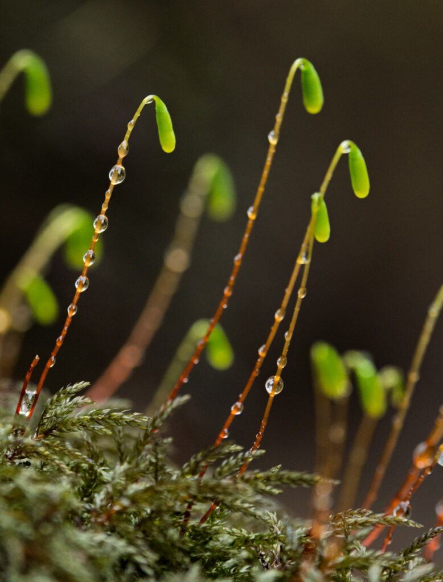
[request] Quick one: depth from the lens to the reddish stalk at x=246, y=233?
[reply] 3.4 cm
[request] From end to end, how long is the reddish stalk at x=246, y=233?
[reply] 1.8 cm
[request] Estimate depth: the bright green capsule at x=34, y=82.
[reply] 4.3 cm
